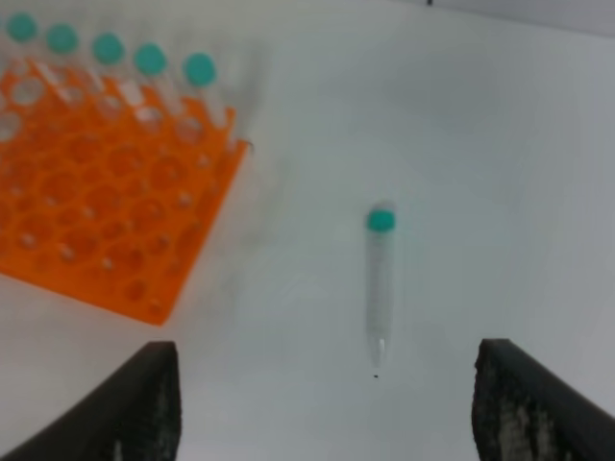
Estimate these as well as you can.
| viewer distance to the spot at pixel x=81, y=91 (millimetres) | 450 |
| the spot at pixel x=610, y=322 distance from the spot at pixel x=110, y=244 (millimetres) | 355 |
| the test tube seen at x=380, y=279 depth from viewpoint (millimetres) | 436 |
